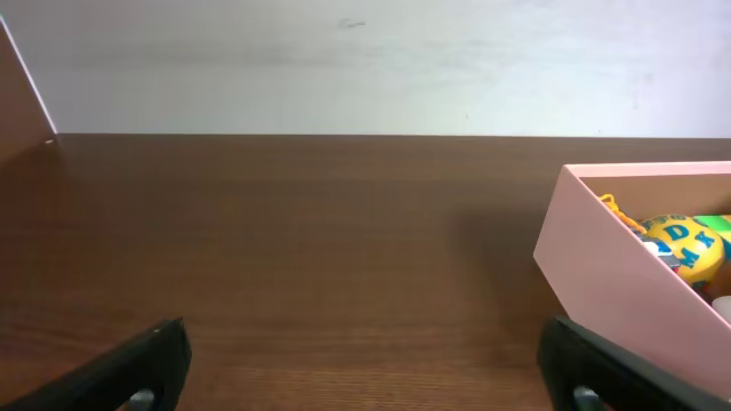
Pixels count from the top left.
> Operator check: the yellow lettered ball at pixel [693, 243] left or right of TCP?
right
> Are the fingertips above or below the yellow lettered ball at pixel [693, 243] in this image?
below
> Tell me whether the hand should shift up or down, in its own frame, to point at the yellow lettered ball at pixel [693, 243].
down
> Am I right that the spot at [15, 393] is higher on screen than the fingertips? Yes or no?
no
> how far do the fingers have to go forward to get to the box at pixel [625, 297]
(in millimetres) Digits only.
124
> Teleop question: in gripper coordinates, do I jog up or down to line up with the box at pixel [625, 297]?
down
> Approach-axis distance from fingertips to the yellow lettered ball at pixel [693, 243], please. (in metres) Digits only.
0.18
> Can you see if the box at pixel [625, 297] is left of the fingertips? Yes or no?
no
